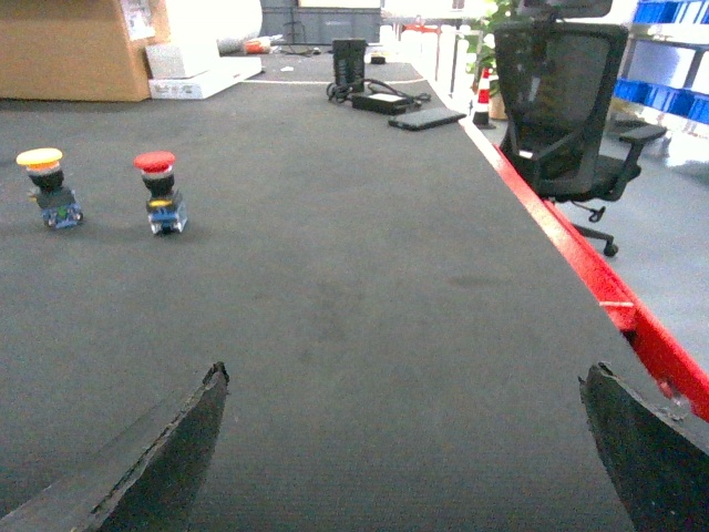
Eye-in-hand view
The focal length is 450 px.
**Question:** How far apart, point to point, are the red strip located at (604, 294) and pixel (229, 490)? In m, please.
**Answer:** Roughly 0.345 metres.

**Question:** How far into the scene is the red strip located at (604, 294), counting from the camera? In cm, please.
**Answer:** Roughly 40.0 centimetres.

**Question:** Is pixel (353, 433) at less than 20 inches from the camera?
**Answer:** Yes.

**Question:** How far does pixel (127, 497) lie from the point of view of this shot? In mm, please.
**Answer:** Roughly 65 millimetres.

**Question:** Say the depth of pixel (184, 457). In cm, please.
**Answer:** Roughly 8.1 centimetres.

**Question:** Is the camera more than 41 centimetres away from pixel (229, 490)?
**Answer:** No.

